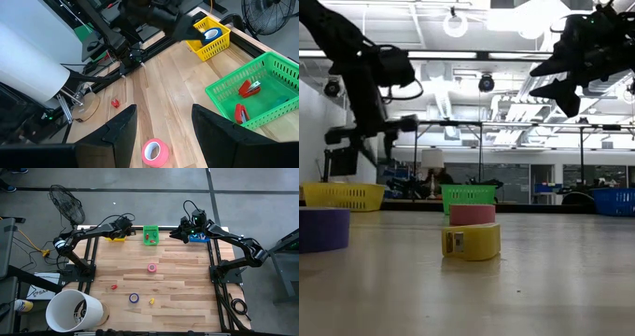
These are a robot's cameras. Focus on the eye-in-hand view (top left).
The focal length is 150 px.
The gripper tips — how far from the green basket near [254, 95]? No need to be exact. 30 cm.
